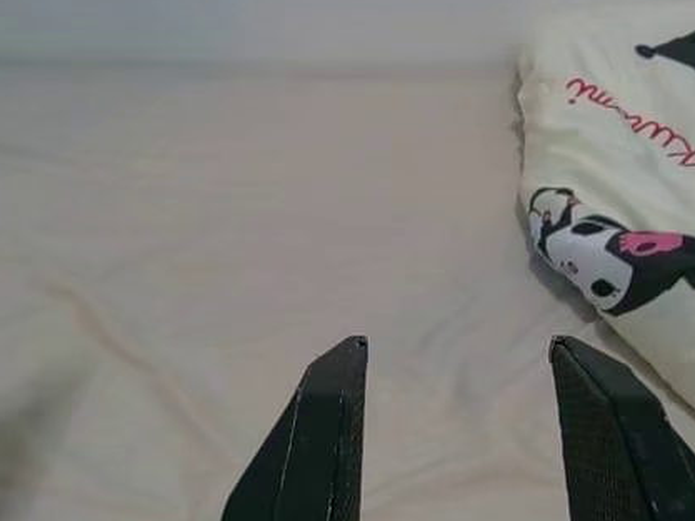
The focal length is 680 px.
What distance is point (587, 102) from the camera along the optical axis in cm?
62.5

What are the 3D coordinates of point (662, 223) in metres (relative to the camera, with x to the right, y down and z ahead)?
(0.241, -0.028, 0.505)

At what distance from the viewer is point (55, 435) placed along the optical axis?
0.475 meters

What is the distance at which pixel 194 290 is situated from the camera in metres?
0.580

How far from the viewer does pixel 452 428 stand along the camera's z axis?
448 mm

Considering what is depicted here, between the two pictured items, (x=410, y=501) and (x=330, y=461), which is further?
(x=410, y=501)

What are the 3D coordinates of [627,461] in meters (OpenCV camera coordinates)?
(0.032, 0.023, 0.075)

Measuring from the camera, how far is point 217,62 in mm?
910

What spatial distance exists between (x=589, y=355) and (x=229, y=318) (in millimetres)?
470

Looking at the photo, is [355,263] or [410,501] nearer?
[410,501]

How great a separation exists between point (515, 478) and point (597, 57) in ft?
1.480

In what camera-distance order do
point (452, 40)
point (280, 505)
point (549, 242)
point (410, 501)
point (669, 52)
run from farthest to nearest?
point (452, 40) > point (669, 52) > point (549, 242) > point (410, 501) > point (280, 505)

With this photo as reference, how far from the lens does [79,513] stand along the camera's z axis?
0.428 metres

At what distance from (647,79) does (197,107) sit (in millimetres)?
518

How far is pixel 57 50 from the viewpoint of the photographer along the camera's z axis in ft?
3.055

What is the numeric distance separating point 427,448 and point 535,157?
0.300m

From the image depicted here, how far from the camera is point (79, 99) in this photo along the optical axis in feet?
2.877

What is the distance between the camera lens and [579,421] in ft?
0.315

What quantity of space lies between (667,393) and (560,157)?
0.228 metres

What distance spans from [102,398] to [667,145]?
0.515 metres

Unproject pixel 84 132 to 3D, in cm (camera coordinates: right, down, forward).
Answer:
(-31.2, -15.2, 82.8)

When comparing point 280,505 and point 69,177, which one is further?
point 69,177

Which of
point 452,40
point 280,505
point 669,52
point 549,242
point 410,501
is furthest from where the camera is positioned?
point 452,40
